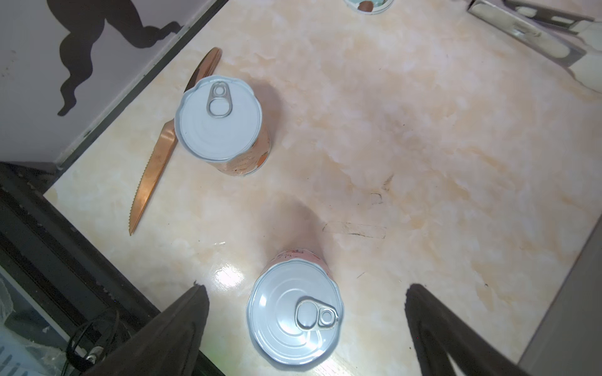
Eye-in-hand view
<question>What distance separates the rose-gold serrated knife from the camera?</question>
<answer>It's roughly 23.5 centimetres from the lens.</answer>
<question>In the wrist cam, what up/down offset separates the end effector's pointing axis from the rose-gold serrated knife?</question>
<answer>Moving 1.6 centimetres up aligns it.</answer>
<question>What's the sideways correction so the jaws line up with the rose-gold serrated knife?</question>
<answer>15.2 centimetres to the left to line up with the rose-gold serrated knife.</answer>
